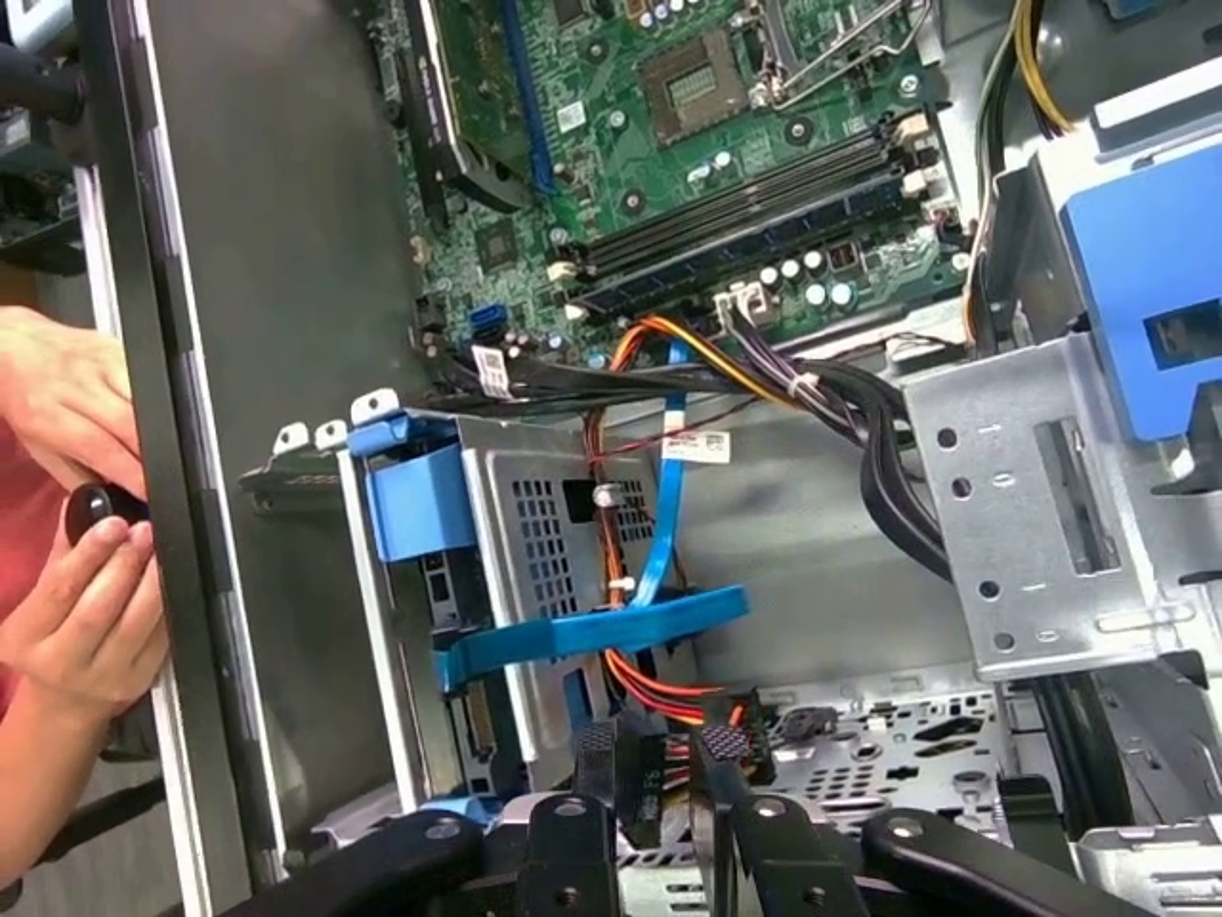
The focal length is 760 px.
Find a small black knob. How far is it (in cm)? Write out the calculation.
Pixel: (96, 501)
Opposite edges: (65, 520), (131, 496)
Apparent span = √((131 − 65)² + (520 − 496)²) = 70 px
True span ≈ 4.3 cm
Depth = focal length × true span / apparent span = 760 × 4.3 / 70 = 46.7 cm
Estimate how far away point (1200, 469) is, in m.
0.130
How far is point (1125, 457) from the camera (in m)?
0.136
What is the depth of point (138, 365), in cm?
23.6
